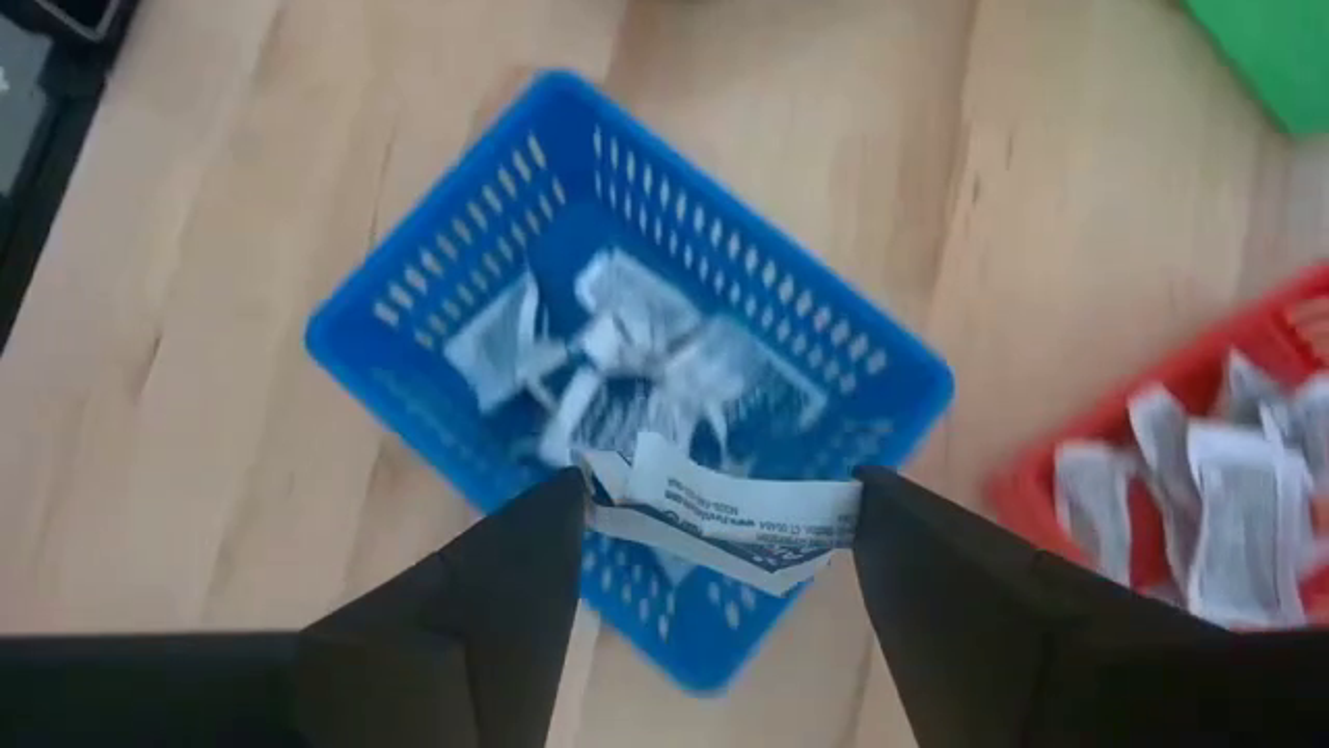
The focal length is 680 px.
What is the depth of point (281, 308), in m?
0.26
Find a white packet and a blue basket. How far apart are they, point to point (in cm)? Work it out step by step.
White packet: at (1095, 470), depth ≈ 22.4 cm
Blue basket: at (570, 185), depth ≈ 24.1 cm
Difference across the image ≈ 20.4 cm
Depth difference = 24.1 − 22.4 = 1.7 cm
Straight-line distance = √(difference across the image² + depth difference²) = √(20.4² + 1.7²) = 20.5 cm
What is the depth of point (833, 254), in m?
0.25
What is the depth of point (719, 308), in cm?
24.1
